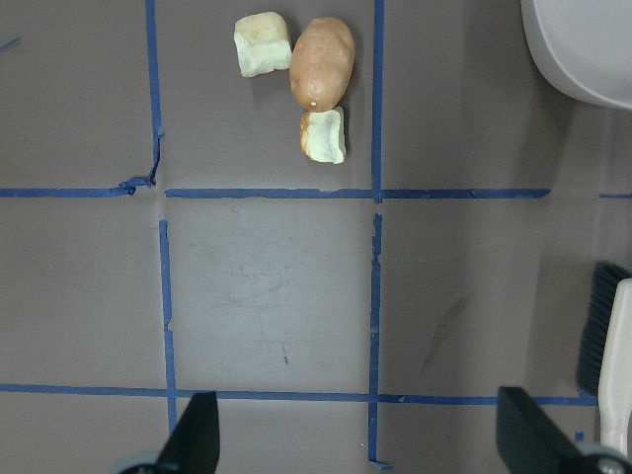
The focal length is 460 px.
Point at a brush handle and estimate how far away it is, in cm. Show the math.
Pixel: (615, 379)
Edges: (615, 298), (615, 447)
Size in the image = 447 − 298 = 149 px
Actual size ≈ 15.5 cm
Depth = focal length × actual size ÷ size in the image = 460 × 15.5 ÷ 149 = 47.9 cm
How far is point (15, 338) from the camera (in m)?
0.55
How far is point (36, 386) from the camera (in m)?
0.56
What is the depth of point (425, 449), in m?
0.54
